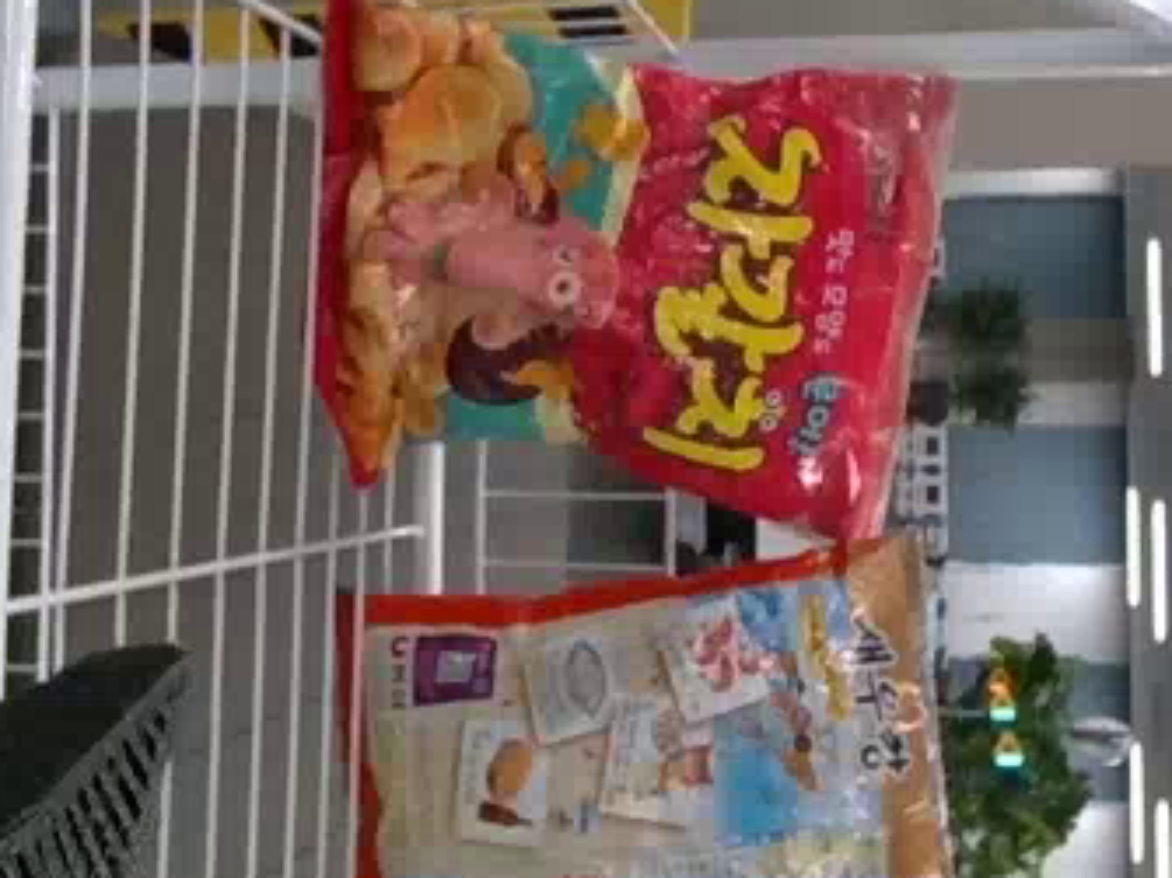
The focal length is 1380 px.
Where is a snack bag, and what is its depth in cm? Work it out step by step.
Location: (589, 865)
Opposite edges: (365, 842), (940, 788)
Apparent size = sqrt((940 - 365)**2 + (842 - 788)**2) = 578 px
Physical size ~ 19.7 cm
Depth = focal length * physical size / apparent size = 1380 * 19.7 / 578 = 47.0 cm
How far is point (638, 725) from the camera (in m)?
0.460
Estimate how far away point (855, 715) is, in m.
0.468
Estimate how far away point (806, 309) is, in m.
0.469
